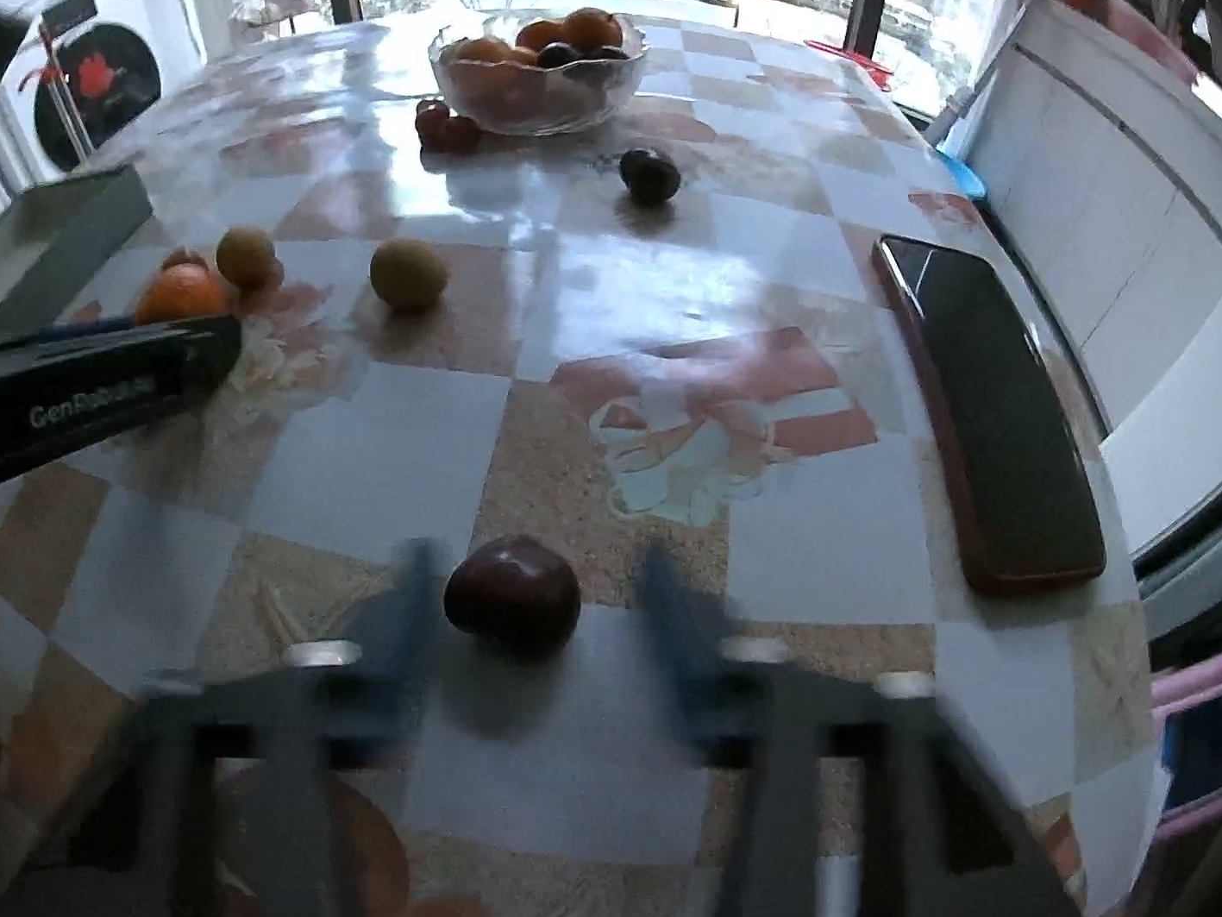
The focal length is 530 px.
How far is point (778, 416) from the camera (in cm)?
15.2
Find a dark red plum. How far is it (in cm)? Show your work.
Location: (511, 596)
Endpoints: (461, 562), (573, 630)
Size in the image = √((573 - 461)² + (630 - 562)²) = 131 px
Real size ≈ 2.8 cm
Distance from the camera = focal length × real size / size in the image = 530 × 2.8 / 131 = 11.3 cm
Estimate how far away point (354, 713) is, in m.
0.07
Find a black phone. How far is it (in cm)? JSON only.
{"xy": [990, 407], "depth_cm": 13.7}
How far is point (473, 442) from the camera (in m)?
0.15
